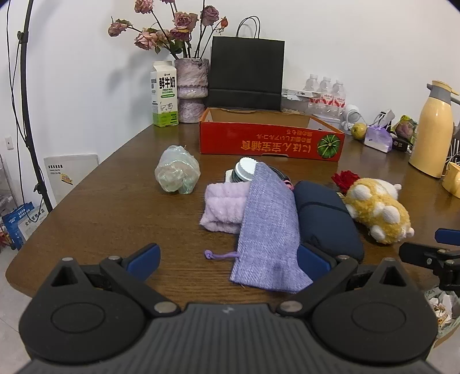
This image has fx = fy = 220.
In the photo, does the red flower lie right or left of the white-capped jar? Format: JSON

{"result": "right"}

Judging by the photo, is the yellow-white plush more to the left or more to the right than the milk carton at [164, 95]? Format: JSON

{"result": "right"}

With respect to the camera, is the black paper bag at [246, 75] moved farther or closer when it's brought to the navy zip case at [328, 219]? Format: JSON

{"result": "closer"}

